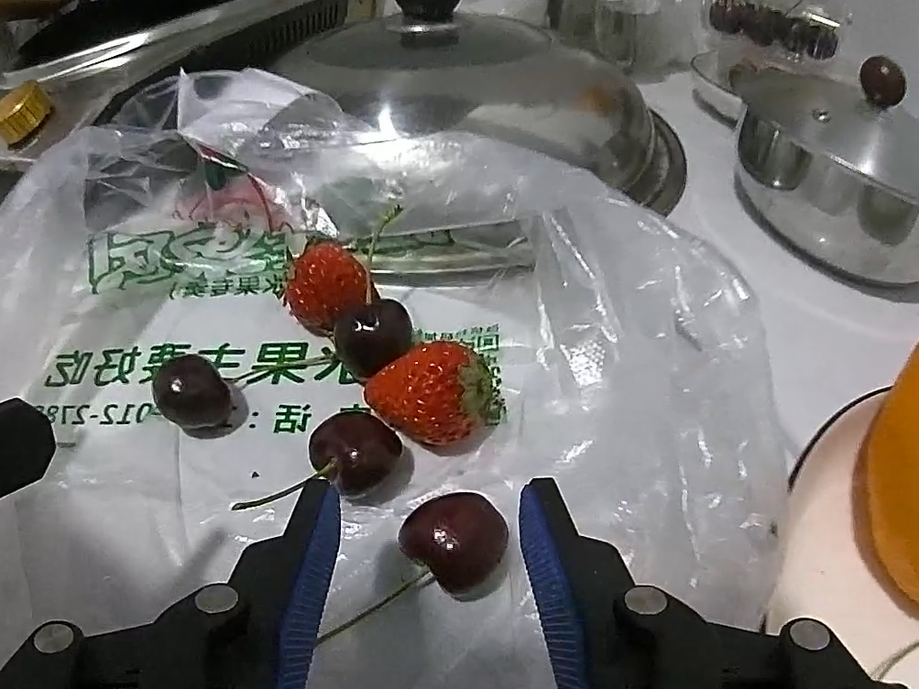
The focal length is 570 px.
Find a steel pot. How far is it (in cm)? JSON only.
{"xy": [856, 181], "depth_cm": 19.6}
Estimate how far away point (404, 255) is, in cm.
22.5
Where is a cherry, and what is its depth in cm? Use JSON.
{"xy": [454, 532], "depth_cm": 13.9}
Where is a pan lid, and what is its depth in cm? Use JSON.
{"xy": [860, 127], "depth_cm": 21.1}
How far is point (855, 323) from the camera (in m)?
0.215
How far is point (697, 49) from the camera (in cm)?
45.9
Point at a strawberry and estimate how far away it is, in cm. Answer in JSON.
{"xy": [433, 392], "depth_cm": 16.5}
